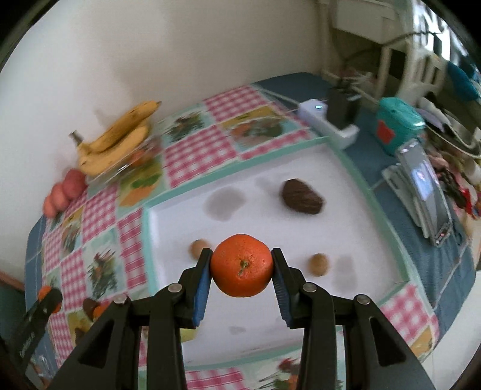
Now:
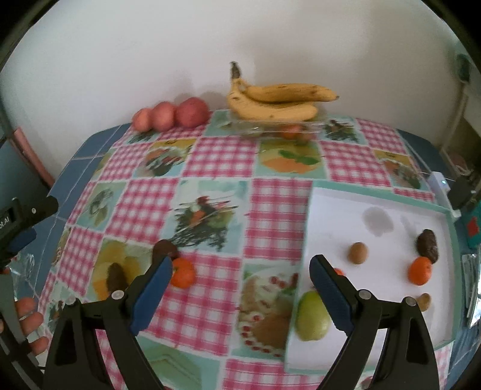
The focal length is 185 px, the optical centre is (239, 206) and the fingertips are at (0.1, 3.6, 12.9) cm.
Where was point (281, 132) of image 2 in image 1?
[130, 165]
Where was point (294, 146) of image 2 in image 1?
[143, 171]
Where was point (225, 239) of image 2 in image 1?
[116, 280]
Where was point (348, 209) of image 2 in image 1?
[188, 209]
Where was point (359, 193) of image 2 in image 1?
[195, 187]
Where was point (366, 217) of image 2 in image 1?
[208, 206]
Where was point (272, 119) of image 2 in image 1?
[112, 164]
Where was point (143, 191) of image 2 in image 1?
[69, 267]
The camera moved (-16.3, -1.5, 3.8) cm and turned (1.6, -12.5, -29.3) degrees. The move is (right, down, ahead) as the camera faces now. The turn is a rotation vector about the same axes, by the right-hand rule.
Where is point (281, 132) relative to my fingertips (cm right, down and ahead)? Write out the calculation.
Same point in image 1: (130, 165)
Lens distortion: too large to triangulate
Depth ≈ 31.9 cm
Right of the camera ≈ 7.9 cm
Down from the camera ≈ -13.7 cm
From the fingertips = (right, down, depth) - fingertips = (7.9, -13.7, 31.9) - (0.1, 3.6, 12.9) = (7.8, -17.3, 19.0) cm
If I closed now, would that point be between the fingertips? no
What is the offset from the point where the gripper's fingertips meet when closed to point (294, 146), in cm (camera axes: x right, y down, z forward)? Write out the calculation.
Same point in image 1: (143, 171)
Lens distortion: too large to triangulate
Depth ≈ 31.5 cm
Right of the camera ≈ 10.1 cm
Down from the camera ≈ -11.0 cm
From the fingertips = (right, down, depth) - fingertips = (10.1, -11.0, 31.5) - (0.1, 3.6, 12.9) = (10.0, -14.6, 18.6) cm
If I closed now, would that point be between the fingertips? no
